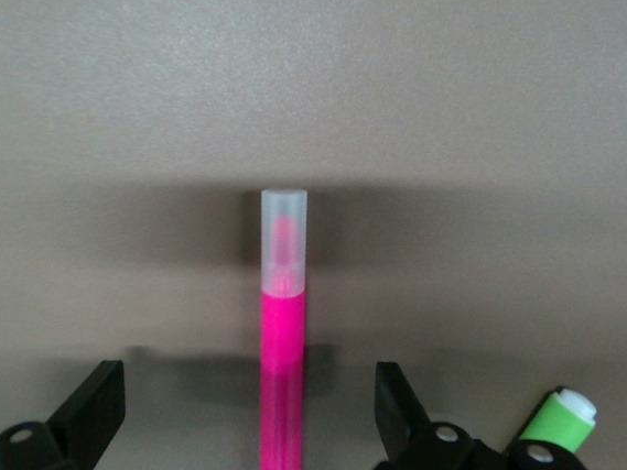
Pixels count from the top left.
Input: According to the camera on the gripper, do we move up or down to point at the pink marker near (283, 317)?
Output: up
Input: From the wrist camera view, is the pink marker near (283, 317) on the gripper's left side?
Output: no
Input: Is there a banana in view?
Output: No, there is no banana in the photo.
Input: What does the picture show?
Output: A bright pink marker with a clear cap lies on a plain greyish surface between two black gripper fingers, with part of a green item with a white end at the lower right.
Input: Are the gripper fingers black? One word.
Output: Yes
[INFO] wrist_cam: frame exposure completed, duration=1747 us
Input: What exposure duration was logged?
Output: 1747 us
